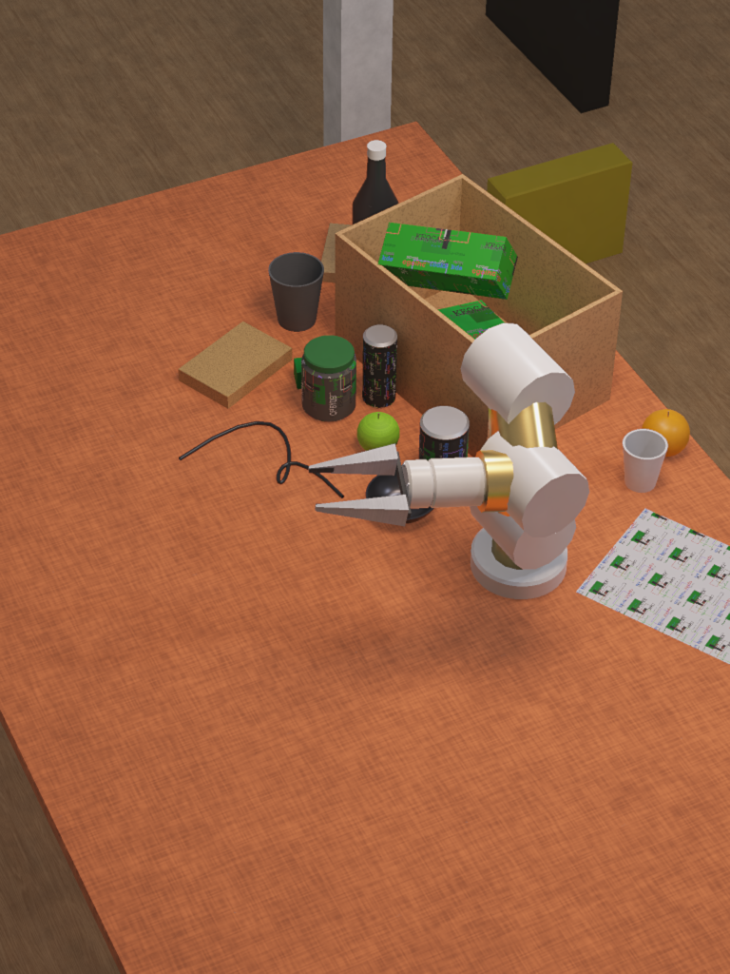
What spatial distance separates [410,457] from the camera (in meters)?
3.424

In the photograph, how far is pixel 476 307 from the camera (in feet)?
11.931

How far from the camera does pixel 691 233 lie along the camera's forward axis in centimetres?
539.4

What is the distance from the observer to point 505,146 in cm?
565.2

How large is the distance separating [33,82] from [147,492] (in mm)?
2755

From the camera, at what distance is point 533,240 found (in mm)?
3492

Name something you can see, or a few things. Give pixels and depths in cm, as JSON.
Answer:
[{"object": "box", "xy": [449, 260], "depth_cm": 338.0}]

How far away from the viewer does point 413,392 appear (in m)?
3.486

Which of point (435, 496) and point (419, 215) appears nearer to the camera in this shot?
point (435, 496)

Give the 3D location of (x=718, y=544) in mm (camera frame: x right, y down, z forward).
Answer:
(525, 85, 3292)

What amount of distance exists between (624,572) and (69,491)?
0.845 m

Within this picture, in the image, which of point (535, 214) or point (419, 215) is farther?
point (535, 214)

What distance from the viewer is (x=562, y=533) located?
315.9 cm

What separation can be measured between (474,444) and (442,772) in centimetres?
62.4

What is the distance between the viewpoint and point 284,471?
3.398 metres

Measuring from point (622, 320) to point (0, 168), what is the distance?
1.619m

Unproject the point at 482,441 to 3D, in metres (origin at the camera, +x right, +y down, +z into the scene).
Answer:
(0.179, -0.069, 3.382)

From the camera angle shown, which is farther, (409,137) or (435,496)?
(409,137)
